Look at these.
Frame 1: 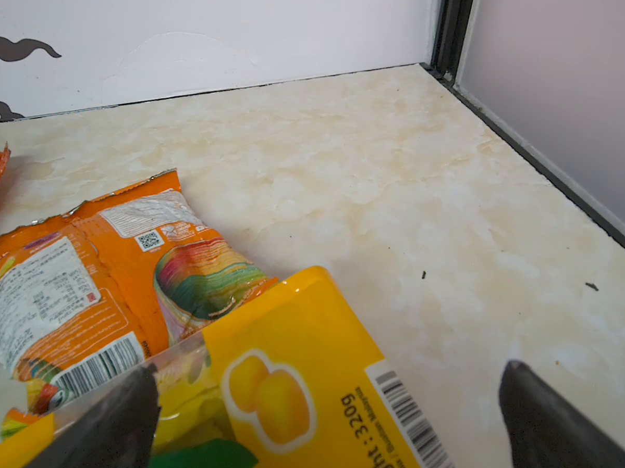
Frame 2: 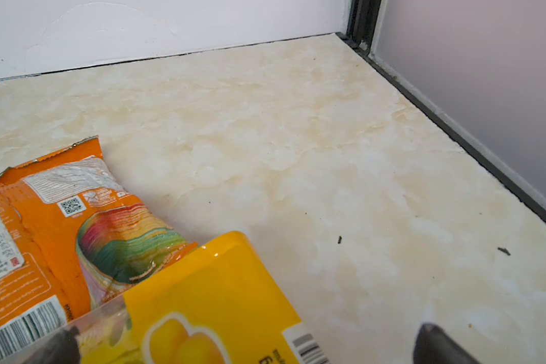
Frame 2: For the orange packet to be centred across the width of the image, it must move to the right.
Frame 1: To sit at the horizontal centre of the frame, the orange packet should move right.
